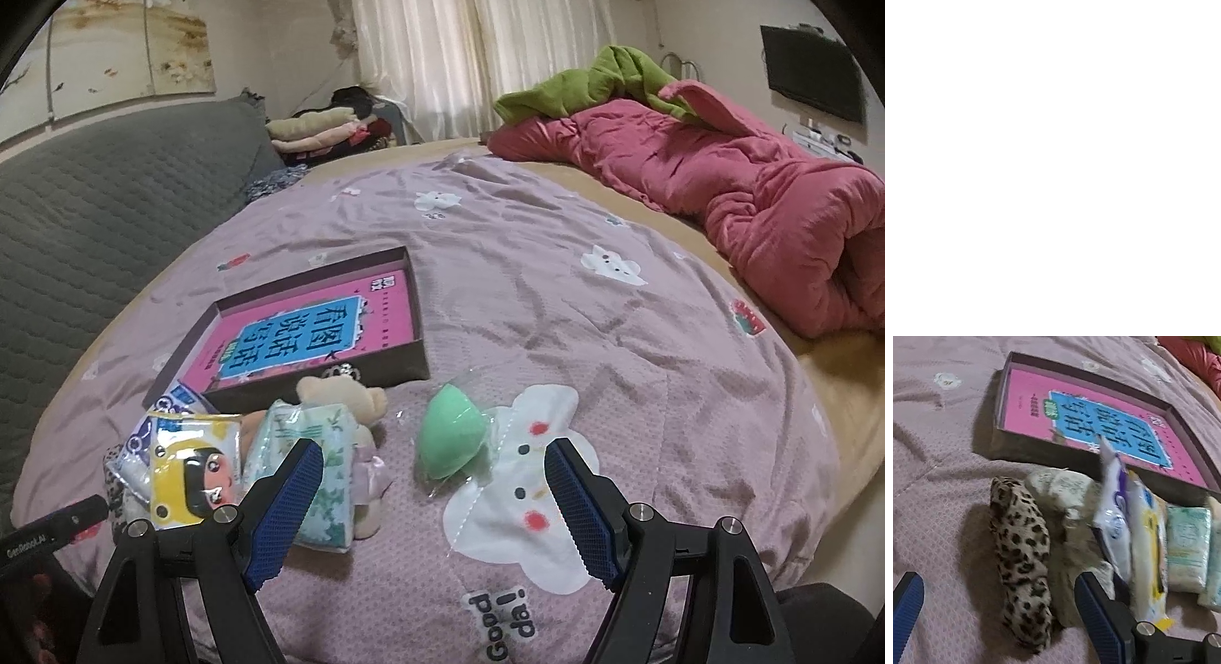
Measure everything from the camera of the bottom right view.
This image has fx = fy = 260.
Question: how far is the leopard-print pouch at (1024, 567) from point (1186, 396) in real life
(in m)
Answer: About 0.650 m.

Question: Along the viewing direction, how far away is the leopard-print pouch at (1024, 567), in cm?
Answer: About 13.4 cm.

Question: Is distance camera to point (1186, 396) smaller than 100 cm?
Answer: Yes.

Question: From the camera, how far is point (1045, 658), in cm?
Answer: About 14.6 cm.

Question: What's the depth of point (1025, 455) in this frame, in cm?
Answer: About 22.2 cm.

